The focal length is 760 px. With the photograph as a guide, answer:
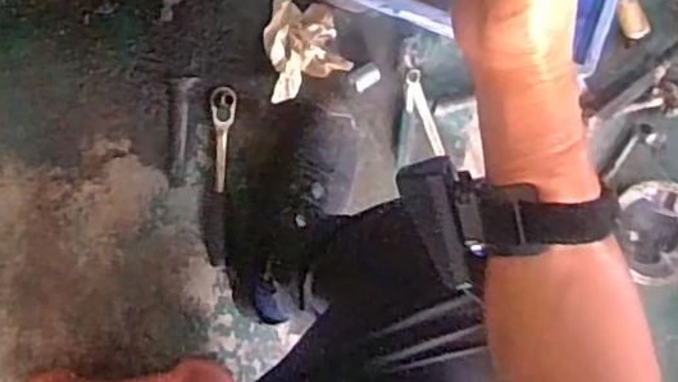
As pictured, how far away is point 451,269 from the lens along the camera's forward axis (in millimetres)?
448

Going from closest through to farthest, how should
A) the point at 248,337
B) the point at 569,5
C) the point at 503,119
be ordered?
the point at 569,5 < the point at 503,119 < the point at 248,337

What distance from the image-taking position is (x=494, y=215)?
40.8cm

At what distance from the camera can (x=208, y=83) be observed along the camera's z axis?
31.51 inches

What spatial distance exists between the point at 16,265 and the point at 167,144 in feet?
0.688

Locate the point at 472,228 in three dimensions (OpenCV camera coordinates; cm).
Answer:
(7.0, 1.9, 43.5)

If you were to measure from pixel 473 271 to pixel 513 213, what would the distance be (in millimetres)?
58

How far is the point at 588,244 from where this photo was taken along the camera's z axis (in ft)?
1.307

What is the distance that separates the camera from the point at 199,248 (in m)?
0.828

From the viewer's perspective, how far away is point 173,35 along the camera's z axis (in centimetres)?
79.5

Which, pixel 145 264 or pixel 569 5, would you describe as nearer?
pixel 569 5

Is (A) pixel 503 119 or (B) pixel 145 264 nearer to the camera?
(A) pixel 503 119

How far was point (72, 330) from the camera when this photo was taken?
808mm

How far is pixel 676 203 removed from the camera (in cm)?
94.9

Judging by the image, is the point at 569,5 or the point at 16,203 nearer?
the point at 569,5

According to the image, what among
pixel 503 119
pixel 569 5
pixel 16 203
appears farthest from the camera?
pixel 16 203

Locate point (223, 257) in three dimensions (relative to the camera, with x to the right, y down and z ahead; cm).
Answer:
(-13.1, 7.2, 83.9)

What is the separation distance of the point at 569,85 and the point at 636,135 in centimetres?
62.1

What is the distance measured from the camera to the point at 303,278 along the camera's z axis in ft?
2.261

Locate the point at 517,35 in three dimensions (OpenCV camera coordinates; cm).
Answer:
(7.8, -7.1, 35.2)

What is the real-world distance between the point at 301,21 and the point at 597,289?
0.505 m

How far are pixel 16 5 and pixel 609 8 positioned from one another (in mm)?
619

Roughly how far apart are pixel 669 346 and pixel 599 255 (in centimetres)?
68.2
